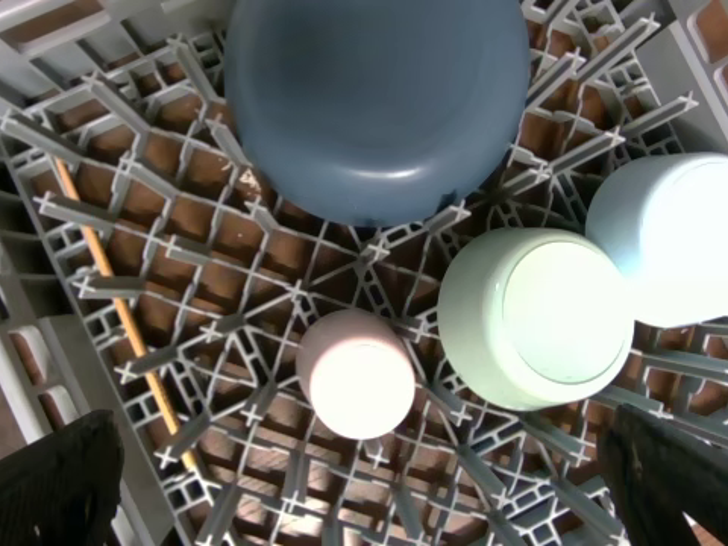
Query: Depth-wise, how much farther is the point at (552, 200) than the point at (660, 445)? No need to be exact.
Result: around 293 millimetres
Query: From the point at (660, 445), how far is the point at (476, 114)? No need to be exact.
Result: around 238 millimetres
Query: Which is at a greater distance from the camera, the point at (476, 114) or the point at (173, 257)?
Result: the point at (173, 257)
